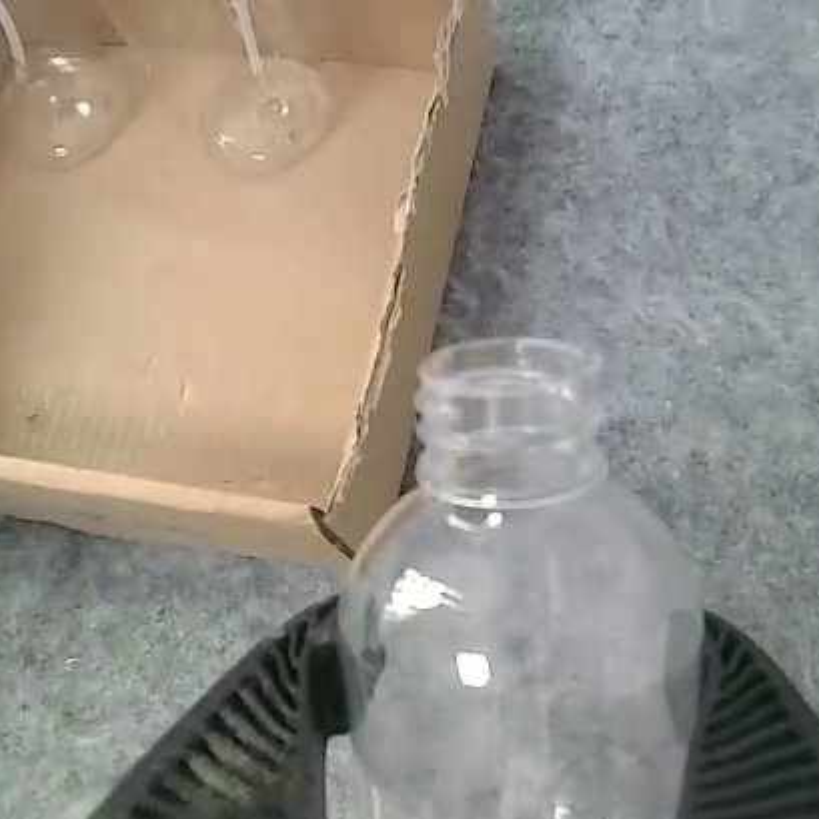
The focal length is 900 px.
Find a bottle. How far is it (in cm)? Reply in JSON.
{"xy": [521, 621], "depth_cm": 11.2}
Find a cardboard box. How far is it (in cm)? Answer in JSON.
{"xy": [147, 345], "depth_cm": 25.0}
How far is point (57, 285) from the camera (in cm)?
25.9
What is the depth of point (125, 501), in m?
0.176
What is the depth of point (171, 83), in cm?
28.0
